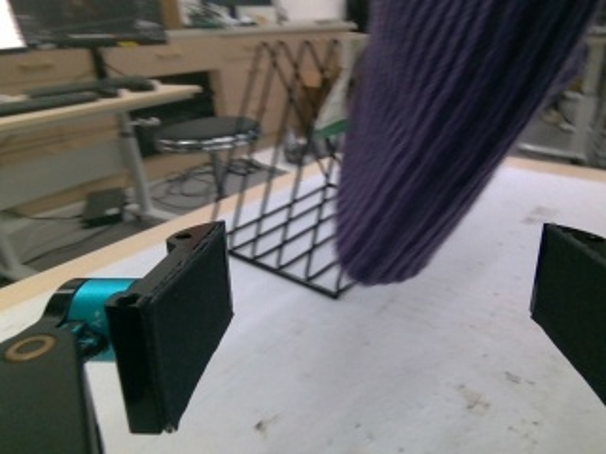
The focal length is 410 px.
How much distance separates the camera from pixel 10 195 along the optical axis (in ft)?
5.228

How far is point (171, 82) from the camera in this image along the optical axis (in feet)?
8.292

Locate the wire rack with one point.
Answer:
(294, 231)

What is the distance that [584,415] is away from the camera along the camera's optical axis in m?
0.201

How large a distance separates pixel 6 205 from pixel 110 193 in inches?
29.02

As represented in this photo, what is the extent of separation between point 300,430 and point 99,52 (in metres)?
1.931

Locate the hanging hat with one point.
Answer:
(442, 123)

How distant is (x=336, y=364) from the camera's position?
0.254 m

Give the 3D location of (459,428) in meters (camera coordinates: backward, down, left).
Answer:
(-0.205, 0.104, -0.081)

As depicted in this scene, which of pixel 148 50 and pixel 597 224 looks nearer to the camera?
pixel 597 224

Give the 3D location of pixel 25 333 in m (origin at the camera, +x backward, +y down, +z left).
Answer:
(-0.067, 0.016, 0.042)

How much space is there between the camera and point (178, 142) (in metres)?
1.158

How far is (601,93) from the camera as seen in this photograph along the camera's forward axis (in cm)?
198.3

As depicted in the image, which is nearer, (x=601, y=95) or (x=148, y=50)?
(x=601, y=95)

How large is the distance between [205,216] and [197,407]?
30.9 cm

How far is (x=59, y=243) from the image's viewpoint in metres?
1.936

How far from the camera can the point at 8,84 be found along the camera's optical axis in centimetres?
203.4

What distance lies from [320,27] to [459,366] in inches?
134.08

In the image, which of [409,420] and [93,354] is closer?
[93,354]
